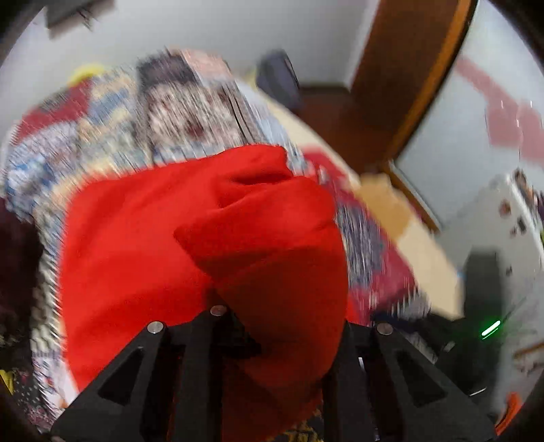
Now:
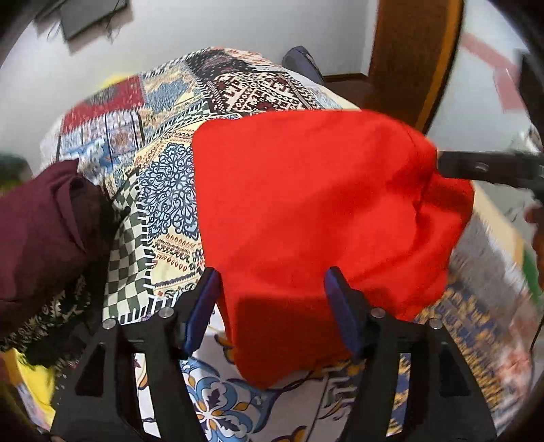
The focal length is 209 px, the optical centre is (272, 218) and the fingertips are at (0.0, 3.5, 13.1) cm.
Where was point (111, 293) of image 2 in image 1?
[33, 327]
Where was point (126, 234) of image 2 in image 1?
[40, 275]
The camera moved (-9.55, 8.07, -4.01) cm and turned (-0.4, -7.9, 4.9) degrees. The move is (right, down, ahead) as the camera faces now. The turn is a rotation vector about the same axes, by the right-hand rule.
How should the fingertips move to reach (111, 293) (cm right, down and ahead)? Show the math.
Match in image 1: (33, 327)
Lens distortion: too large to triangulate
Depth ≈ 17.7 cm
Right of the camera ≈ -18.8 cm
Down from the camera ≈ 8.7 cm
From the fingertips = (right, down, depth) - fingertips = (-18.8, 8.7, 17.7) - (0.0, 3.5, 13.1) = (-18.8, 5.2, 4.6) cm
Between the fingers? no
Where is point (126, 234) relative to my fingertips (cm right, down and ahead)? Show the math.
Match in image 1: (40, 275)
Lens distortion: too large to triangulate
Depth ≈ 21.3 cm
Right of the camera ≈ -18.1 cm
Down from the camera ≈ 2.0 cm
From the fingertips = (right, down, depth) - fingertips = (-18.1, 2.0, 21.3) - (0.0, 3.5, 13.1) = (-18.1, -1.5, 8.2) cm
Between the fingers? no
